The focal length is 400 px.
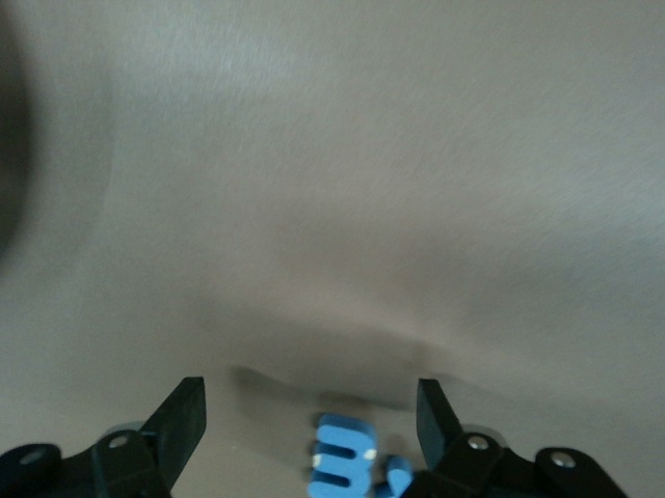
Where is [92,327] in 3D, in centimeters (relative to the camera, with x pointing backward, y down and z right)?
(-17.1, 3.2, -10.4)

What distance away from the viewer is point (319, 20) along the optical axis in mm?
134

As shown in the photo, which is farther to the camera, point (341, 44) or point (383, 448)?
point (383, 448)

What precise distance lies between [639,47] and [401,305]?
0.112m

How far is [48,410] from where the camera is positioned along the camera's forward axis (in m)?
0.184

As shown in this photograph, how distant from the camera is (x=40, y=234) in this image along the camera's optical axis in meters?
0.165

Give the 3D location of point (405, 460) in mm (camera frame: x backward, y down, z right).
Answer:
(-165, 85, 29)

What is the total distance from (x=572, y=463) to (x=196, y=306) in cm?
13.4

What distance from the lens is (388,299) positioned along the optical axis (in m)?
0.151

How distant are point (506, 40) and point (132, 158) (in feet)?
0.454

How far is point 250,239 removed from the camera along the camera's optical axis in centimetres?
15.3

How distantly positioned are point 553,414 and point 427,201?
95 mm

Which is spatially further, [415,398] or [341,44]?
[415,398]

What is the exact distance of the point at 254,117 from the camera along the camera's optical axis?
0.144 m

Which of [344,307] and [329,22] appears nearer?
[329,22]

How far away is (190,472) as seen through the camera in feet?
0.592

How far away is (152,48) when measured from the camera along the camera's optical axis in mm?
143

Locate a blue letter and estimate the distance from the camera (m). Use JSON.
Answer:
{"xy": [342, 468], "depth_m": 0.159}
